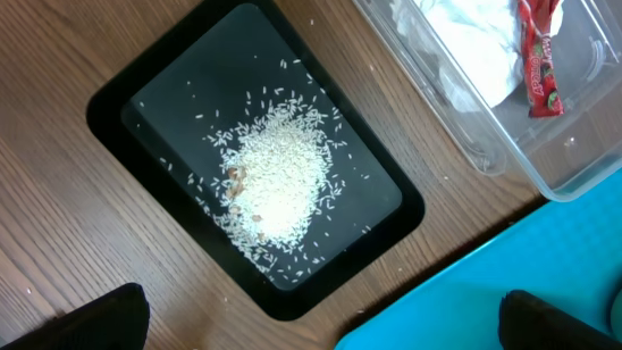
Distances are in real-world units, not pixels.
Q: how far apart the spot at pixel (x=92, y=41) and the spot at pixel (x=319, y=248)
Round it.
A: 29 cm
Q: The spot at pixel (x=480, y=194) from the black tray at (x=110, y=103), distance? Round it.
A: 38 cm
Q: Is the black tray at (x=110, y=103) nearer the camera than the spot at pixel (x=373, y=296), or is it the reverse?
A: the black tray at (x=110, y=103)
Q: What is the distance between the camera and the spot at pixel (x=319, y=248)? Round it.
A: 39 cm
